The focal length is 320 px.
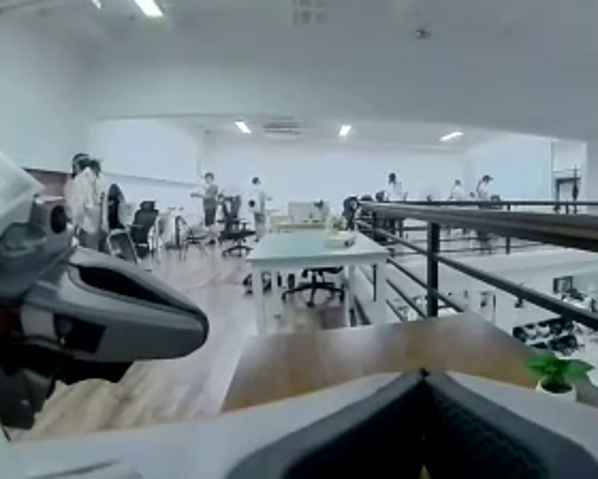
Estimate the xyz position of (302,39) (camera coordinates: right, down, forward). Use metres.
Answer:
(-0.096, -2.417, 3.689)

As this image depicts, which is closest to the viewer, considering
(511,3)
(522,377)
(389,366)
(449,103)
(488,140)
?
(522,377)

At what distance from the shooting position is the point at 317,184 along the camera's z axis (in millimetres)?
5340

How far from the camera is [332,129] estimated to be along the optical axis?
17.025ft

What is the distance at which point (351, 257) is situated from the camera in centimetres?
175.5

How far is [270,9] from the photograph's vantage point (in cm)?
357.7

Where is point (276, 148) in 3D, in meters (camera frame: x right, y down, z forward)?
(-0.404, -1.468, 5.391)

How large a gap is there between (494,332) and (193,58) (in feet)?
14.790

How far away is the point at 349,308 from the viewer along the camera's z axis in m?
2.995

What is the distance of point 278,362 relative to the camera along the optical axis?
2.170 ft

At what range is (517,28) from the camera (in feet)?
9.711

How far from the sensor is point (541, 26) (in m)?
2.754

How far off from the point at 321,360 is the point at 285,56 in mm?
3987

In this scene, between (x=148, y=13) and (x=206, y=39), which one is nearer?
(x=148, y=13)

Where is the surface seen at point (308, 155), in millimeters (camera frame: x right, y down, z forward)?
(119, -1364, 5303)

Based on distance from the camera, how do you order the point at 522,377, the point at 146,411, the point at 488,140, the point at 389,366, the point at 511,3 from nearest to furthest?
the point at 522,377, the point at 389,366, the point at 146,411, the point at 511,3, the point at 488,140

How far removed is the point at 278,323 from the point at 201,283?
189.6 cm

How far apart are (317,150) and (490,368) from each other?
16.600ft

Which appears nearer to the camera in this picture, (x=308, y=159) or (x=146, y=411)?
(x=146, y=411)

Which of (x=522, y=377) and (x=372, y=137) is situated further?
(x=372, y=137)

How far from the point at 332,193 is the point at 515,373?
4956 mm

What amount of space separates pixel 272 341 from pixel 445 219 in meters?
0.822

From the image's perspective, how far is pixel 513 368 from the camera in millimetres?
479
